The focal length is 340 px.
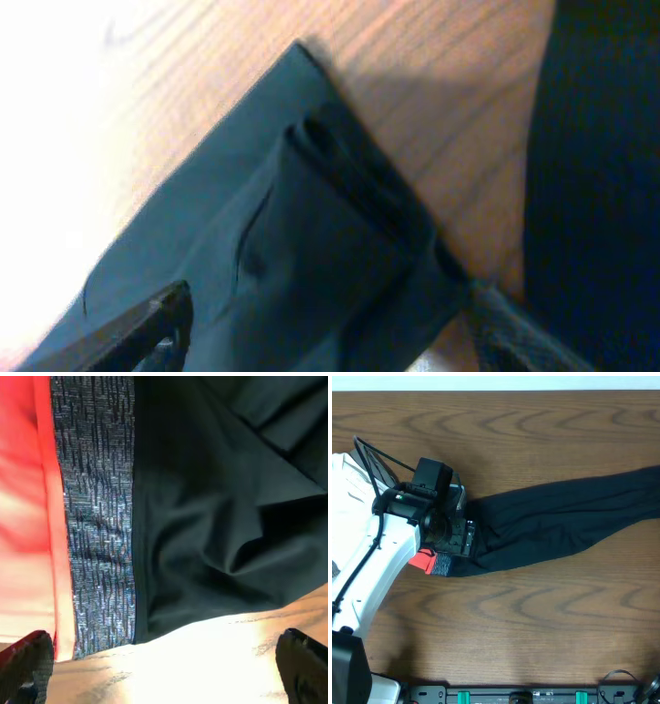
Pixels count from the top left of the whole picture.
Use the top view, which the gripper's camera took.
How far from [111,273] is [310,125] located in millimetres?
153

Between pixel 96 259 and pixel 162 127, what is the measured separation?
95mm

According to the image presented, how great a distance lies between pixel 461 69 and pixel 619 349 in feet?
0.286

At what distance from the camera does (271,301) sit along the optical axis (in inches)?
5.12

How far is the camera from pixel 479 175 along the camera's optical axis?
0.338 ft

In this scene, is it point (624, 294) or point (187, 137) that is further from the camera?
point (187, 137)

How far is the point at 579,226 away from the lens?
0.087 m

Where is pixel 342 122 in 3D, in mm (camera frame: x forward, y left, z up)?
(127, -6, 24)

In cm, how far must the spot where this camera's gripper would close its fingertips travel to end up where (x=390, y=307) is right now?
2.5

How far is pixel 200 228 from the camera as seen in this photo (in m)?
0.160

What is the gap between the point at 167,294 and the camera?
8.2 centimetres

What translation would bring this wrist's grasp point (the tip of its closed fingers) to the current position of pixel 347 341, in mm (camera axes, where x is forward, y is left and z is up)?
(19, -7, -19)

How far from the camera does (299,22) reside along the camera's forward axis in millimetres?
150

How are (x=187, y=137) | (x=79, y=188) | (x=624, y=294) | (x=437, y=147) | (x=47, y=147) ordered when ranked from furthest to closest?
(x=47, y=147) > (x=79, y=188) > (x=187, y=137) > (x=437, y=147) > (x=624, y=294)

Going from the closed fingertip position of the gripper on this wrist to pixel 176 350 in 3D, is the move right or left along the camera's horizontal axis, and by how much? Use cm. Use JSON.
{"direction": "left", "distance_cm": 3.8}

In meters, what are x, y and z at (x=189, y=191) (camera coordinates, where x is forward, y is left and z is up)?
(0.168, 0.069, -0.004)

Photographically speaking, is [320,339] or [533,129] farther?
[320,339]

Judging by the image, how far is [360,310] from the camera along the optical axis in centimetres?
11.2

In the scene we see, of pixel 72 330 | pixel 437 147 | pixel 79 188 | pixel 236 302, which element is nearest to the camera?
pixel 437 147

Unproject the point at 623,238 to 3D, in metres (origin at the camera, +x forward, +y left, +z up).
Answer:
(0.082, -0.073, -0.013)

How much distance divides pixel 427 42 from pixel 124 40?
214mm

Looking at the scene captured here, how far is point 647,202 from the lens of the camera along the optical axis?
0.081 meters

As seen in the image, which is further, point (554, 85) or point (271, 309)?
point (271, 309)

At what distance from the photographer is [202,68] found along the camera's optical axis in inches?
7.12

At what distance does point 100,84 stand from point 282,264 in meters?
0.208

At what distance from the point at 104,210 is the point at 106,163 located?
3.1cm

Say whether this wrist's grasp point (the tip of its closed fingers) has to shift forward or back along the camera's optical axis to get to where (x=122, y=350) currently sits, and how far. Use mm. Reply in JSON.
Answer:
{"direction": "back", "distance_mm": 33}
